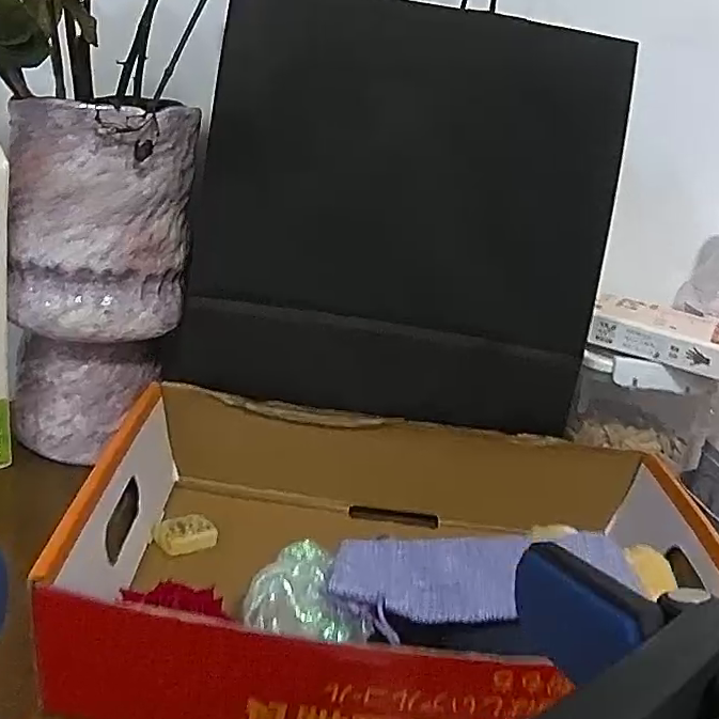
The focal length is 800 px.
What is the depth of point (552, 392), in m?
0.48
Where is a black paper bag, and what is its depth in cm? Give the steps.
Position in the image: (406, 219)
Edge pixels: (367, 414), (437, 5)
Size in pixels = sqrt((437 - 367)^2 + (414 - 5)^2) = 415 px
True size: about 25.5 cm
Distance = focal length * true size / size in pixels = 800 * 25.5 / 415 = 49.2 cm
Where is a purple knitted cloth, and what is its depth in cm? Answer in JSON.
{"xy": [427, 577], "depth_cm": 34.8}
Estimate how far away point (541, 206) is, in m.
0.45
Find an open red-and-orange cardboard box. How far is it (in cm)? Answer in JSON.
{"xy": [160, 668], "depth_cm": 28.7}
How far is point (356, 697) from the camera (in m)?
0.28
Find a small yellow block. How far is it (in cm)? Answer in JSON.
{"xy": [187, 534], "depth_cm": 44.1}
